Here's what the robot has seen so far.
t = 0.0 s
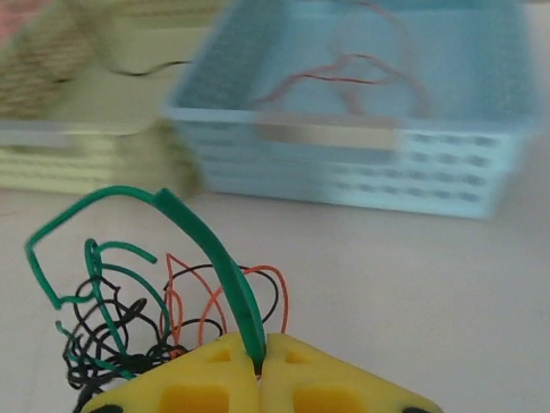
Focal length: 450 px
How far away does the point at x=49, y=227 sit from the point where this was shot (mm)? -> Approx. 330 millimeters.
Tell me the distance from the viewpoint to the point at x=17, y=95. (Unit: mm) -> Approx. 403 millimeters.
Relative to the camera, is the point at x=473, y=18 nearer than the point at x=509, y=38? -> No.
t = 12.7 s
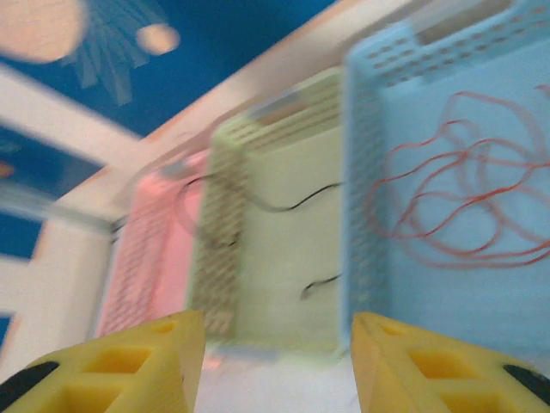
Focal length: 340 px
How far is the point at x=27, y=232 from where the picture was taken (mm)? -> Approx. 736 millimeters.
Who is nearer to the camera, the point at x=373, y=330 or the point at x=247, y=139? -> The point at x=373, y=330.
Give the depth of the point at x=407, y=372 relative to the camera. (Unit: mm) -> Approx. 62 millimeters.
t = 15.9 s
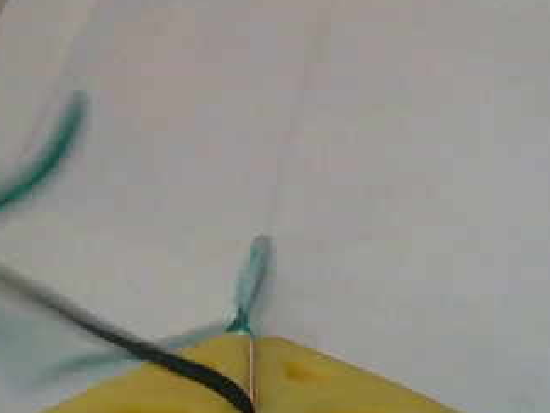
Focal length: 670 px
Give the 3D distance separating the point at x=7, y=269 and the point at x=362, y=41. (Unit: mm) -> Approx. 275 millimeters.
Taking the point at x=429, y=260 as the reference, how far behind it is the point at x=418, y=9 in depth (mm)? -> Approx. 35 millimeters.
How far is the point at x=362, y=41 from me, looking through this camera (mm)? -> Approx. 273 millimeters.
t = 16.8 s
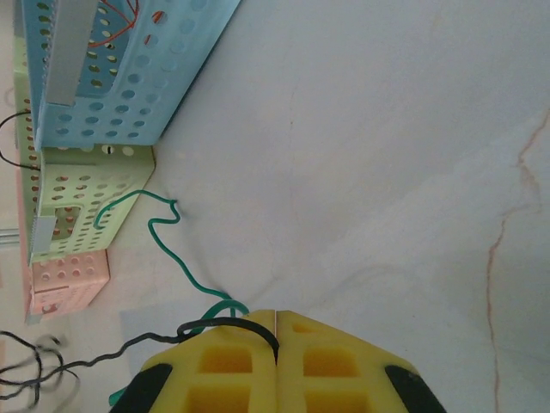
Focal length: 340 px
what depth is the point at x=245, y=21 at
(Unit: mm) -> Approx. 177 millimeters.
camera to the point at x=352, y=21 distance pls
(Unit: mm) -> Approx. 125 millimeters.
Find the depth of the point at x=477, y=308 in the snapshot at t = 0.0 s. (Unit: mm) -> Approx. 245 millimeters.
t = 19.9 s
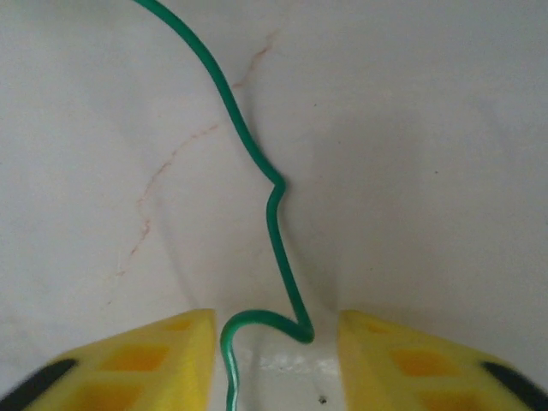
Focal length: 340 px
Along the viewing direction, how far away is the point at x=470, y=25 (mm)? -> Approx. 77 millimeters.
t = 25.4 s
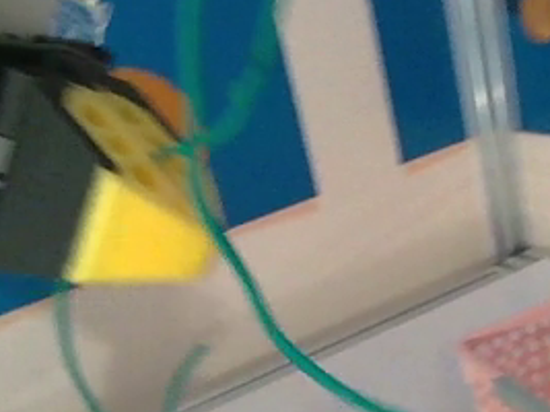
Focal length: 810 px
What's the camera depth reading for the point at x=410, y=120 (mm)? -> Approx. 922 millimeters.
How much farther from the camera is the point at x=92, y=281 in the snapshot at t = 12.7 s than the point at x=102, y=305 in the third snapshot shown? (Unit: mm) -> 477 millimeters.
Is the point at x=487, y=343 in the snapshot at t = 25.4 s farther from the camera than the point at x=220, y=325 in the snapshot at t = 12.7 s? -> Yes.
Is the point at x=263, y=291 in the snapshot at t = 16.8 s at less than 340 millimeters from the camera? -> Yes.
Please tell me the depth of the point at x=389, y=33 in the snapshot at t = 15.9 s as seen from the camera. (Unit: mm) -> Approx. 264 millimeters.
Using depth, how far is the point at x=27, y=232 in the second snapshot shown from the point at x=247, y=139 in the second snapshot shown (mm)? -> Approx. 586 millimeters.
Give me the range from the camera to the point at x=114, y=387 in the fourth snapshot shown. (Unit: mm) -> Approx. 438 millimeters.
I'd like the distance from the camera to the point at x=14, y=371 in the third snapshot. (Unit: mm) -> Approx. 376 millimeters.
